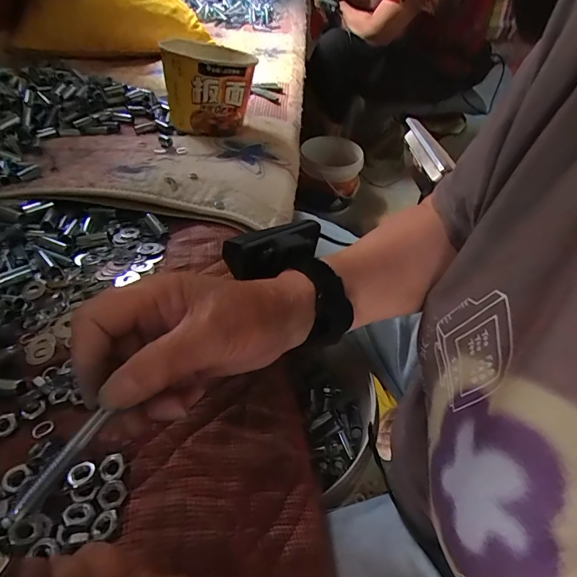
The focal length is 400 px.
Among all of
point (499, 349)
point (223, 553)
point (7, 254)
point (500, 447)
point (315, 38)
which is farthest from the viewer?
point (315, 38)

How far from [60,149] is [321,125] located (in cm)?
90.5

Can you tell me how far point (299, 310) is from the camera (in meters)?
0.23

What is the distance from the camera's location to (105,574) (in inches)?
6.85

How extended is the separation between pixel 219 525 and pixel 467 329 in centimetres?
20.0

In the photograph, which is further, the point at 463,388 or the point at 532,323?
the point at 463,388

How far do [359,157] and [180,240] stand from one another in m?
0.96

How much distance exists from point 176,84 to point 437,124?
1042 millimetres

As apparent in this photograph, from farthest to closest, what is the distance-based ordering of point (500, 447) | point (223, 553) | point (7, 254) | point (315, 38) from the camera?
point (315, 38), point (7, 254), point (223, 553), point (500, 447)

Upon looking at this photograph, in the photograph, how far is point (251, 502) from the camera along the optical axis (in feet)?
0.91

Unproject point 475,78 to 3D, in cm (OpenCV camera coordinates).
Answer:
(61.0, -68.6, 128.1)

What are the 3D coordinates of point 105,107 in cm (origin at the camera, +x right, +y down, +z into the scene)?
(-30.8, -30.6, 67.7)

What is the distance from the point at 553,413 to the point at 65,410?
30.9 centimetres

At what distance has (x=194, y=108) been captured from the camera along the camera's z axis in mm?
583

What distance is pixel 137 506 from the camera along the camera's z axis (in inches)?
9.86

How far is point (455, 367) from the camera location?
0.25 metres

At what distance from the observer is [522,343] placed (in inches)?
7.73

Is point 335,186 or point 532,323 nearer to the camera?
point 532,323

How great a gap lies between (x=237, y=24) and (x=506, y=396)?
1268mm

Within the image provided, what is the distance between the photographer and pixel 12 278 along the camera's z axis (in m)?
0.38

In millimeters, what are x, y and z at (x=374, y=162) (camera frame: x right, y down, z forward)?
(334, -489, 1526)

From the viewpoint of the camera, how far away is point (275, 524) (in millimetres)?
279

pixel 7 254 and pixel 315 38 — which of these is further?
pixel 315 38
